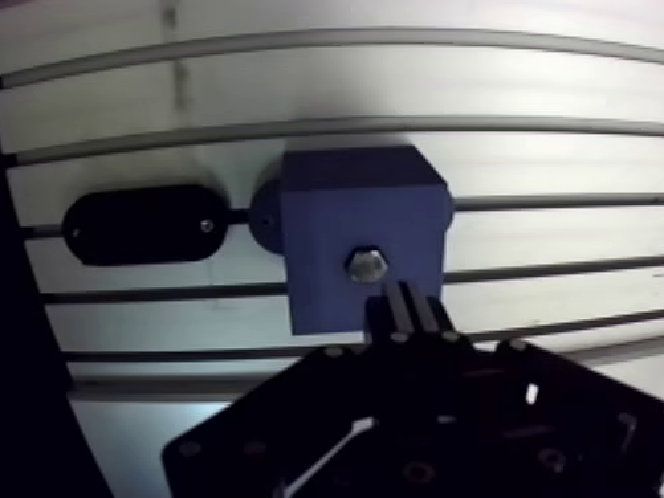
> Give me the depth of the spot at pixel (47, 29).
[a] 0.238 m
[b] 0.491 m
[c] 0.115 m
a
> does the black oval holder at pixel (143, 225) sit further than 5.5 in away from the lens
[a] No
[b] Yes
b
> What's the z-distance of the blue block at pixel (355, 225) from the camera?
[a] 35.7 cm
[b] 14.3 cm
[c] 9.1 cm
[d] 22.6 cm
d
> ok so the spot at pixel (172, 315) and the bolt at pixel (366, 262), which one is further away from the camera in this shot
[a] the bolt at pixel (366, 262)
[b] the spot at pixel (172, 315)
b
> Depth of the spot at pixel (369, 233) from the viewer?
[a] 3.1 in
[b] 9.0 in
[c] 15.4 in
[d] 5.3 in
b
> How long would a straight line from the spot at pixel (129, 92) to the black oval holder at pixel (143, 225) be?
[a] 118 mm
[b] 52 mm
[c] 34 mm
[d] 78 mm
d
